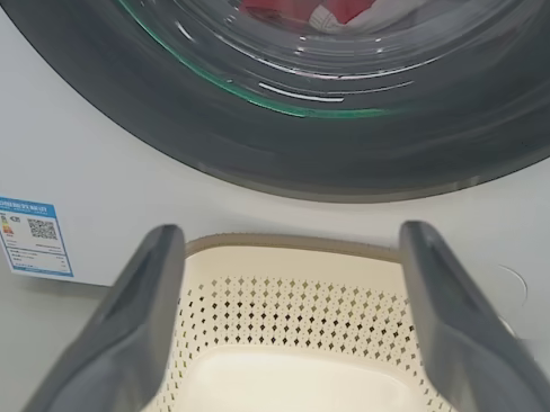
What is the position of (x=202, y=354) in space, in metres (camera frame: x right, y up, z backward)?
(-0.064, -0.134, -0.510)

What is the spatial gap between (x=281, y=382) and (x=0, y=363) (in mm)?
245

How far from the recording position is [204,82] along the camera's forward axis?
37.8 cm

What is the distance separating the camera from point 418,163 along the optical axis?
0.373m

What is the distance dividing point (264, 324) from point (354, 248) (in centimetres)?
11.6

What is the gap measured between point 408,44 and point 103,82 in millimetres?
212

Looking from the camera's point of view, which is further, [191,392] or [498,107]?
[191,392]

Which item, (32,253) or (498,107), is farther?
(32,253)

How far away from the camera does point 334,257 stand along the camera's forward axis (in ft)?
1.576

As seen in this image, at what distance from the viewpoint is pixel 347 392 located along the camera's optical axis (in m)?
0.508

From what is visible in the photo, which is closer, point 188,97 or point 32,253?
point 188,97

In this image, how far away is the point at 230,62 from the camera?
378mm

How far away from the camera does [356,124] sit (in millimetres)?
372

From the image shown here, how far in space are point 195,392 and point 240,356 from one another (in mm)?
53

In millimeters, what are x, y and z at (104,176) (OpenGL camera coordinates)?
(-145, 26, -480)

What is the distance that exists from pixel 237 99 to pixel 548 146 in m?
0.205

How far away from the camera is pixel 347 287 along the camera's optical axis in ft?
1.622

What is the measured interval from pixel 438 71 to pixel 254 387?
314 millimetres

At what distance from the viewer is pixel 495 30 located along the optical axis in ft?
1.101

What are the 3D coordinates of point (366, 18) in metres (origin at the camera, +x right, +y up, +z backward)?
(0.066, 0.131, -0.378)

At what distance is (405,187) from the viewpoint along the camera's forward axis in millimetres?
384
